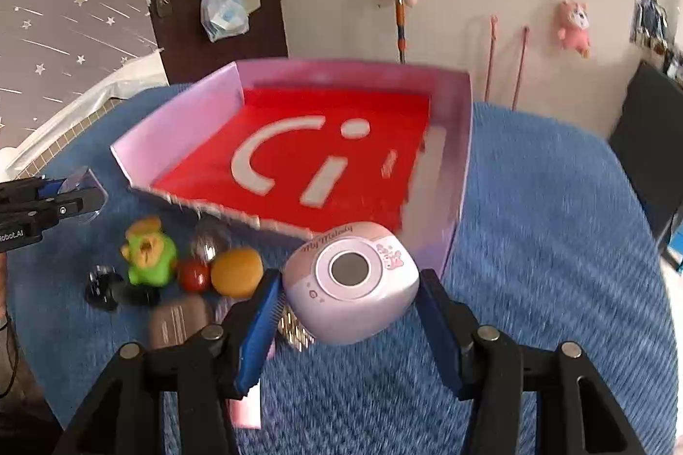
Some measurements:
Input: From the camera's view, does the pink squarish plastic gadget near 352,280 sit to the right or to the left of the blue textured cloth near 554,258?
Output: left
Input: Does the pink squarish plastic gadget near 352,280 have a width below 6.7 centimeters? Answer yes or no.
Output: yes
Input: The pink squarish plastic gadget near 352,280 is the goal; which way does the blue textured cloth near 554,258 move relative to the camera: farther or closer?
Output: closer
